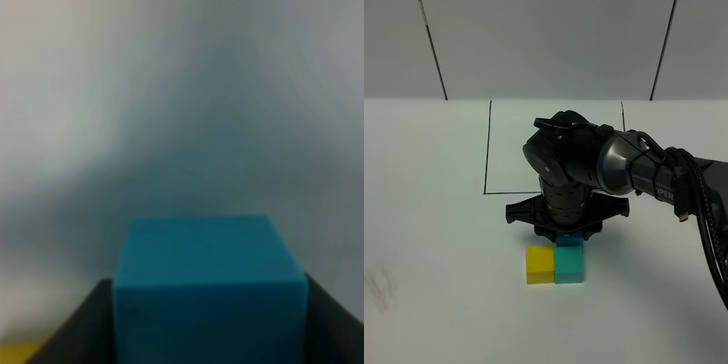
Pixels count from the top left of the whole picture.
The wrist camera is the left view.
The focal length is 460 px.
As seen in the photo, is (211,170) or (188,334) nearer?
(188,334)

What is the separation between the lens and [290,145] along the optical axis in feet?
0.468

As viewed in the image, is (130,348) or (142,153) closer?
(130,348)

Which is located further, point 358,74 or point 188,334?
point 358,74

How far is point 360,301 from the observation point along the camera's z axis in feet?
0.503

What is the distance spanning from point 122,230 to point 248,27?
0.073 metres

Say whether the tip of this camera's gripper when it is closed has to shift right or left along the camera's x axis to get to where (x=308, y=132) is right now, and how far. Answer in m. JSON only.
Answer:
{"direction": "right", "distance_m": 0.035}

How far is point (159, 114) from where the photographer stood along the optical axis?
13.9 centimetres

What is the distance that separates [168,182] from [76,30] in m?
0.053

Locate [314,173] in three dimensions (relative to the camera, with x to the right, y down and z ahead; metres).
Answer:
(0.042, -0.002, 0.145)

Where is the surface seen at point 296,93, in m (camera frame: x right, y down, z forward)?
(0.035, -0.027, 0.138)

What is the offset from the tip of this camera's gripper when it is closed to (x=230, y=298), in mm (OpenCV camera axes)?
(7, -5, -17)

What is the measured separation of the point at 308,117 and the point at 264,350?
0.232 ft

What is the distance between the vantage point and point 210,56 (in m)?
0.136

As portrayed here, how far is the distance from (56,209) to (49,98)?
3.5 cm

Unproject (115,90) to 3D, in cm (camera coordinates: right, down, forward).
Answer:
(-2.0, -2.8, 13.8)

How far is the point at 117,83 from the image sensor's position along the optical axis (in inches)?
5.42

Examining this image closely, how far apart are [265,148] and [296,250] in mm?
35

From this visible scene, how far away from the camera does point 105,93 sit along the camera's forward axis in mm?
138

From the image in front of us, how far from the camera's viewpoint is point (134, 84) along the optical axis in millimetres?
138

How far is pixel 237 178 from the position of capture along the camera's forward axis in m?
0.145

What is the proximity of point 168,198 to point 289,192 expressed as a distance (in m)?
0.039

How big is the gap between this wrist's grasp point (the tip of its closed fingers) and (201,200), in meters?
0.037

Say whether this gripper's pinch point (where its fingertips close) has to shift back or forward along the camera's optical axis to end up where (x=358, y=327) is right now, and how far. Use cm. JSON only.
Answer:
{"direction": "back", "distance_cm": 2.1}

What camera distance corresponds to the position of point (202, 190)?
14.5 cm
